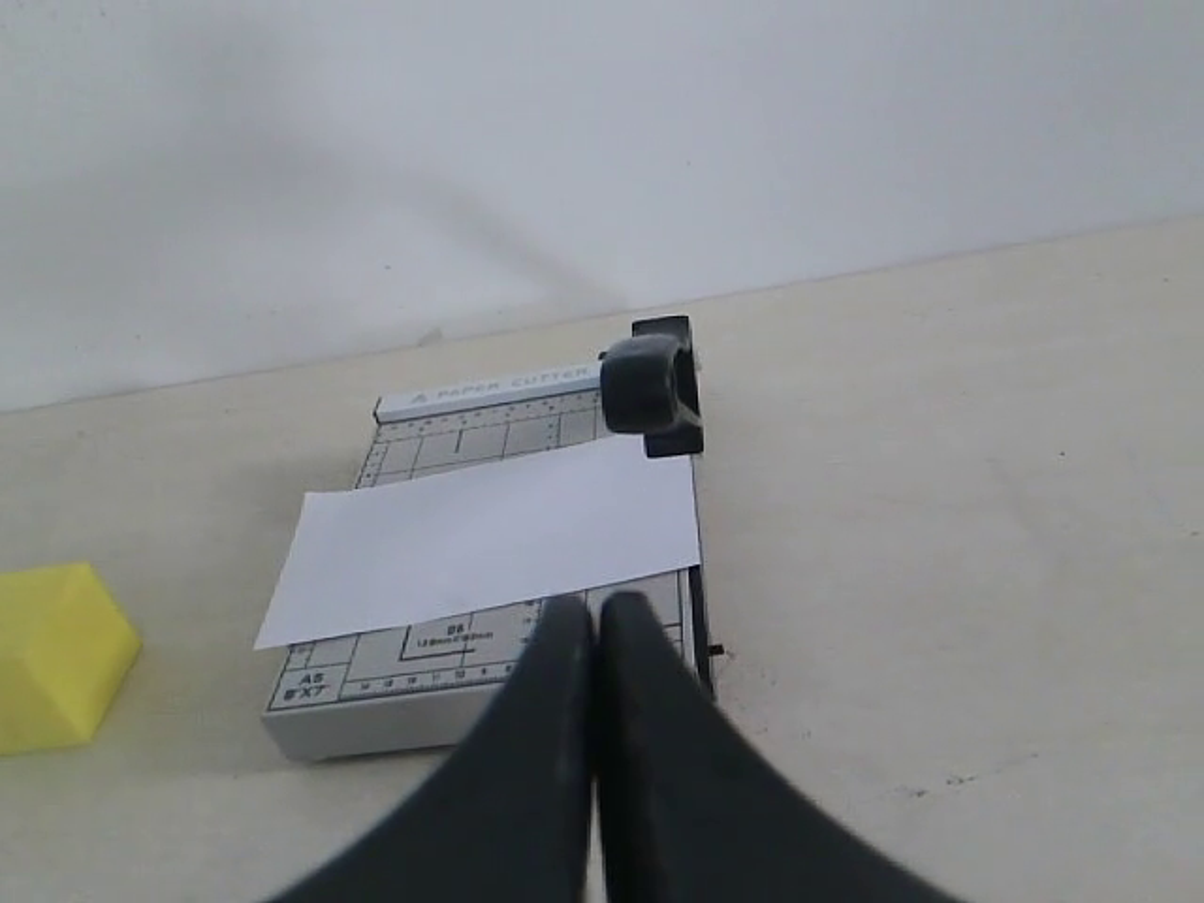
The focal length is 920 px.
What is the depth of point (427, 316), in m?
0.699
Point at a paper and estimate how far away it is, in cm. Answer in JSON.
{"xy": [584, 516], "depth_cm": 44.2}
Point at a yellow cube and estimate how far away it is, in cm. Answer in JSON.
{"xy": [68, 644], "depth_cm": 44.2}
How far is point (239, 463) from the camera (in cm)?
63.0
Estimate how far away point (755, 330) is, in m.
0.628
